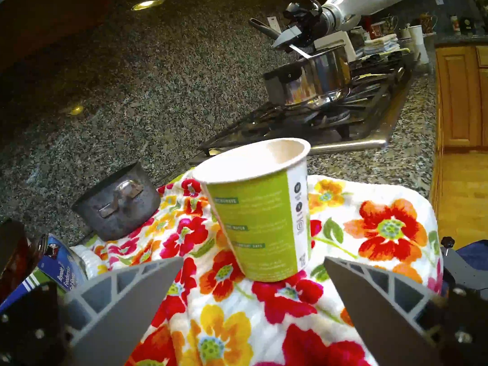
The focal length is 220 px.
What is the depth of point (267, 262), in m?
0.162
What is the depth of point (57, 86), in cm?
42.5
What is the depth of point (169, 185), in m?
0.467
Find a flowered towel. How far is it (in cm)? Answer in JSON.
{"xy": [233, 348], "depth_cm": 14.4}
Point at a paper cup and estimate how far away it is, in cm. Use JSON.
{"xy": [253, 184], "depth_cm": 12.7}
